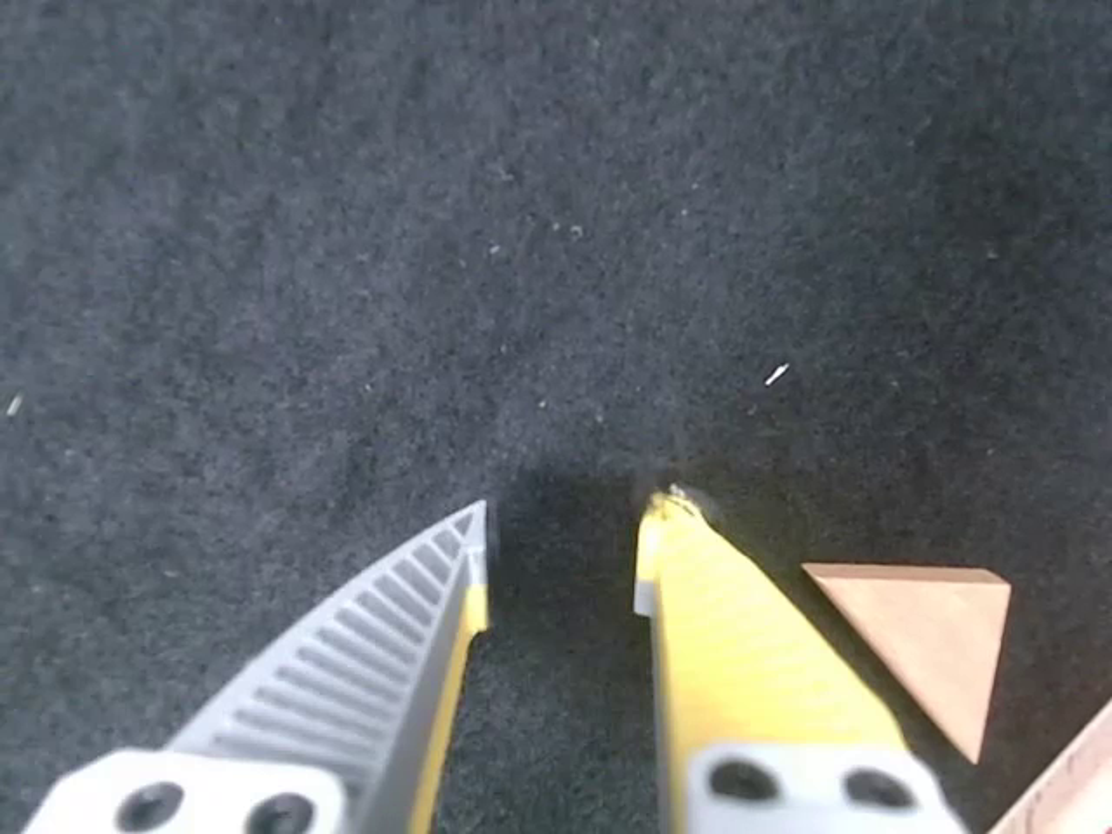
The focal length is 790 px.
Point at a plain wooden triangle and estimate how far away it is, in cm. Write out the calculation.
Position in the image: (921, 635)
Endpoints: (886, 666), (994, 574)
Apparent size = sqrt((994 - 886)^2 + (666 - 574)^2) = 142 px
Actual size ≈ 2.4 cm
Depth = focal length * actual size / apparent size = 790 * 2.4 / 142 = 13.4 cm
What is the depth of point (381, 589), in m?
0.105
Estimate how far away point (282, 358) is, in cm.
12.4
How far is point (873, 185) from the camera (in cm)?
12.4
